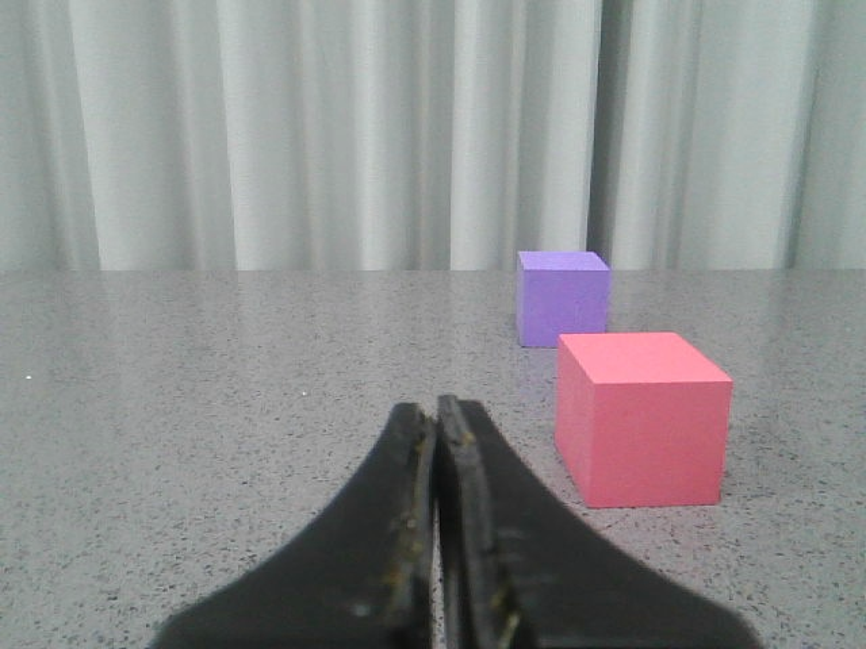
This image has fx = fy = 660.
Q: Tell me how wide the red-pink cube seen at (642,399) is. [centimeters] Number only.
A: 8.2
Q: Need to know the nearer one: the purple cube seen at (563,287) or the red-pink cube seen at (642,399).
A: red-pink cube
